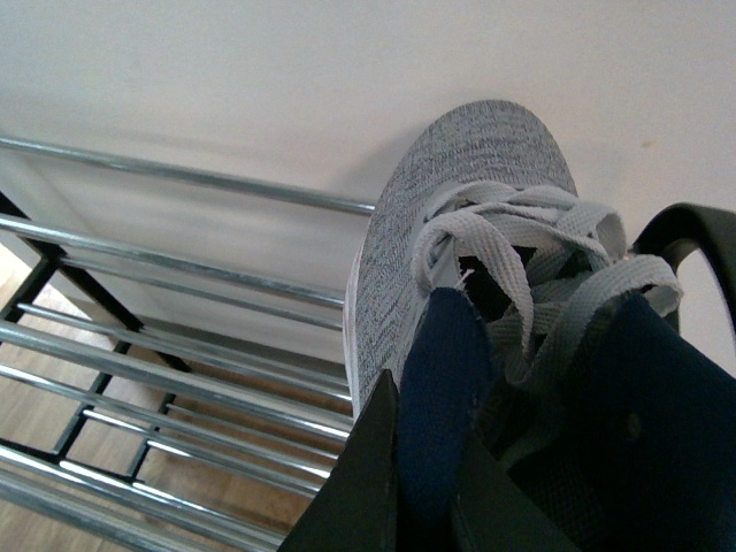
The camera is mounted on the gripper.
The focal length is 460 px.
distance camera to pixel (634, 75): 19.7 cm
pixel (634, 75) ↔ pixel (518, 86) distance: 4.8 cm
camera-nearest of pixel (487, 41) and pixel (501, 491): pixel (501, 491)
distance to pixel (163, 108) minus distance to pixel (642, 74): 7.6 cm
closest to lens, pixel (518, 86) or pixel (418, 489): pixel (418, 489)
est. distance pixel (418, 489) to pixel (487, 41): 19.4 cm
